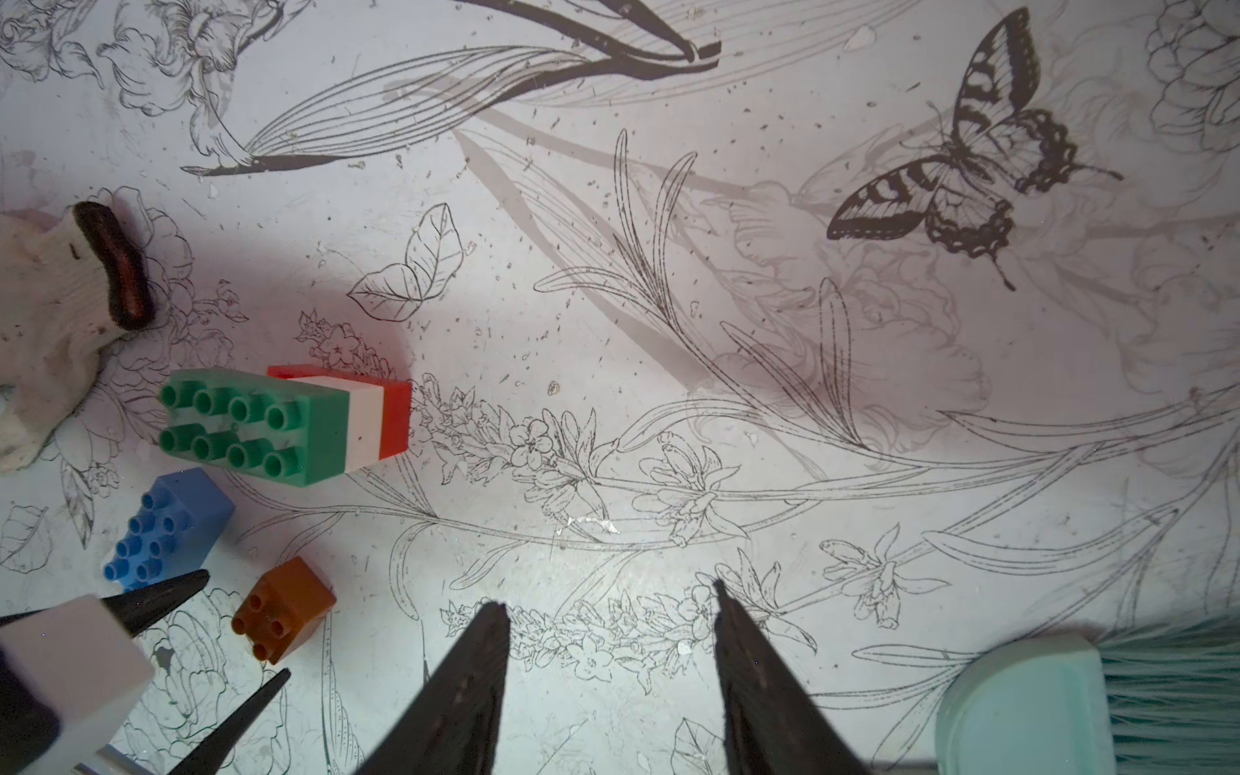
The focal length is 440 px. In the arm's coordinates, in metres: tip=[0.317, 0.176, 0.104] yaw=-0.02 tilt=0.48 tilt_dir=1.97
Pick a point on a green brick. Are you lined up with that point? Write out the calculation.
Green brick: at (260, 426)
Going straight down, the gripper lands at: (658, 498)
Offset right in the picture ≈ -0.140 m
Offset up in the picture ≈ 0.032 m
Picture right, in the arm's axes = (cos(yaw), sin(yaw)) = (cos(-0.02), sin(-0.02)) = (1.000, -0.020)
Picture up, in the arm's axes = (-sin(yaw), cos(yaw)) = (0.020, 1.000)
Move = offset right · picture right + offset up · picture up = -0.140 · (1.000, -0.020) + 0.032 · (0.020, 1.000) = (-0.139, 0.035) m
New position = tip + move = (0.317, 0.176) + (-0.139, 0.035) = (0.178, 0.211) m
Length of the move = √((-0.139)² + 0.035²) = 0.143 m
Lined up (within 0.02 m)? 0.143 ≥ 0.02, so no
